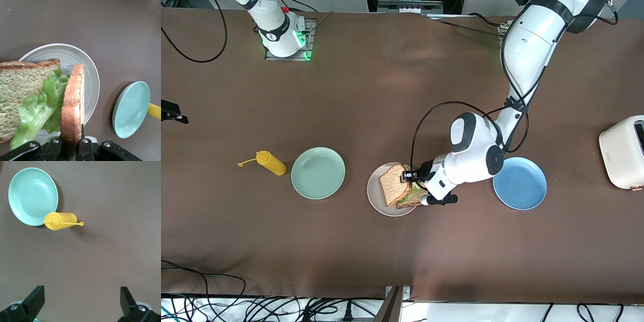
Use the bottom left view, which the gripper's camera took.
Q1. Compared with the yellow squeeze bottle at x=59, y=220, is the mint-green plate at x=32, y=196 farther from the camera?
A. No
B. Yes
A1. B.

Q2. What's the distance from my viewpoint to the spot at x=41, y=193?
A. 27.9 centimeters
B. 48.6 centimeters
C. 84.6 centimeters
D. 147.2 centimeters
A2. B.

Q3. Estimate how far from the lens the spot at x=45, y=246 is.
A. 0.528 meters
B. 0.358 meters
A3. A.

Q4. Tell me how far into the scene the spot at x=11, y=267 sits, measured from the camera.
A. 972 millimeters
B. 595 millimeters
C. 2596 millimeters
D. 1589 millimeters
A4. B.

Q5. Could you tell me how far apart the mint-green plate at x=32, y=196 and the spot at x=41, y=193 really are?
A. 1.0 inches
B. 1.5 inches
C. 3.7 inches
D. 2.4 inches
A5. B.

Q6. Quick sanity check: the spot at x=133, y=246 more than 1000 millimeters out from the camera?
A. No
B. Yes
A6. A.

